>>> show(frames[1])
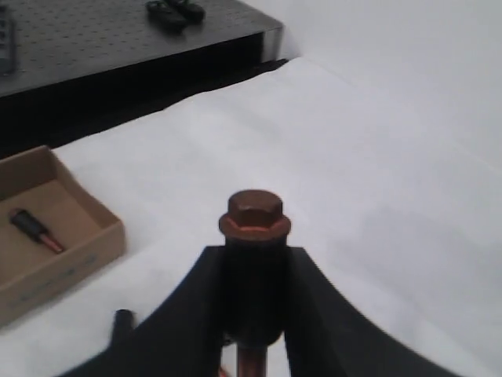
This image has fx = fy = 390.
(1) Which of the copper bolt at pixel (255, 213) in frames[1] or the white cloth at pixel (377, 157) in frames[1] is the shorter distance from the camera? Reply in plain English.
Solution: The closer one is the copper bolt.
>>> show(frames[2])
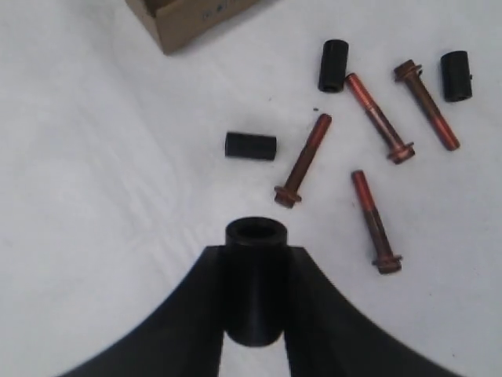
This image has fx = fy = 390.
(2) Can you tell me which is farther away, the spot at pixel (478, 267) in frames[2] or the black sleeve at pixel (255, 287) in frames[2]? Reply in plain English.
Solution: The farther one is the spot at pixel (478, 267) in frames[2].
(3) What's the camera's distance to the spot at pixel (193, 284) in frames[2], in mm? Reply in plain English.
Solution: Looks like 91 mm.
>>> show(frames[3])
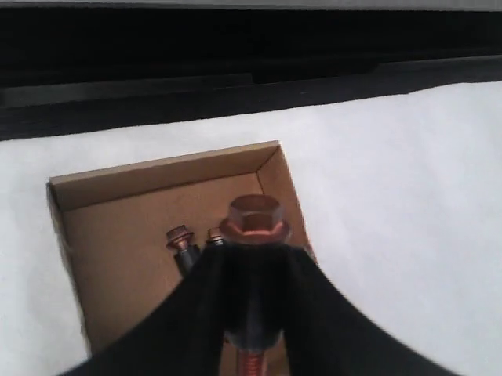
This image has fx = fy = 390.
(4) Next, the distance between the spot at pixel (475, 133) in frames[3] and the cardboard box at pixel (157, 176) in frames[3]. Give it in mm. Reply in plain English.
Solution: It comes to 341 mm.
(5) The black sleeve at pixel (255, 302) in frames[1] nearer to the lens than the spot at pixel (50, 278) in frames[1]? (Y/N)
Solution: Y.
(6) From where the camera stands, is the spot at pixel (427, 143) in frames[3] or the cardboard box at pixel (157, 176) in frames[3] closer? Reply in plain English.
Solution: Looks like the cardboard box at pixel (157, 176) in frames[3].
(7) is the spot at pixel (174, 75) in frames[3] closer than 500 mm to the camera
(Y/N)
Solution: Y.
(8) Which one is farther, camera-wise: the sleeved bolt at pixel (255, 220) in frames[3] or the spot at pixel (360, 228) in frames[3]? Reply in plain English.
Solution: The spot at pixel (360, 228) in frames[3] sits farther back.
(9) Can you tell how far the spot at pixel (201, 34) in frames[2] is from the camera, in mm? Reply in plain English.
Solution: I'd say 272 mm.
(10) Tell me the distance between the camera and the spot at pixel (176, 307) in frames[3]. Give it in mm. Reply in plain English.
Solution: The camera is 81 mm from the spot at pixel (176, 307) in frames[3].
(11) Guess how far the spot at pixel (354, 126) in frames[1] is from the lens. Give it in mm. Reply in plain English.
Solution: Roughly 640 mm from the viewpoint.
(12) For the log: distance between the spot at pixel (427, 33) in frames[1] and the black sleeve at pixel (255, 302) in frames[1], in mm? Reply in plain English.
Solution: Best guess: 646 mm.
